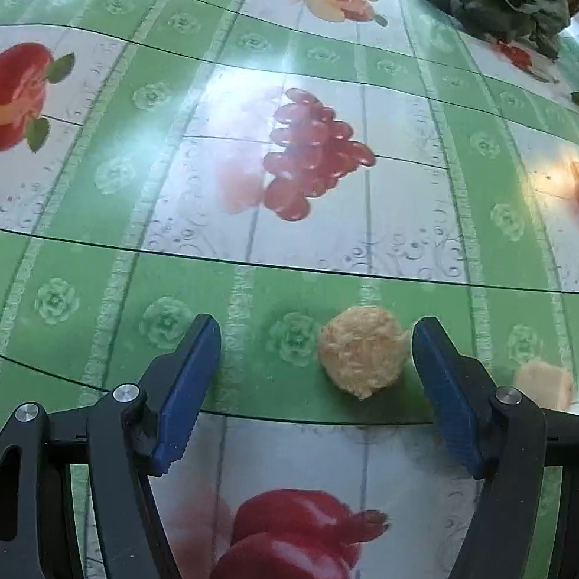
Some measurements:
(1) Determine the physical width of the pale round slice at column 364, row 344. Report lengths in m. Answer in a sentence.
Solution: The estimated width of the pale round slice at column 364, row 344 is 0.030 meters.
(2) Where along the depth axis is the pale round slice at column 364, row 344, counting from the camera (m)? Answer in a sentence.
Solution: In camera coordinates, the pale round slice at column 364, row 344 has a depth of 0.119 meters.
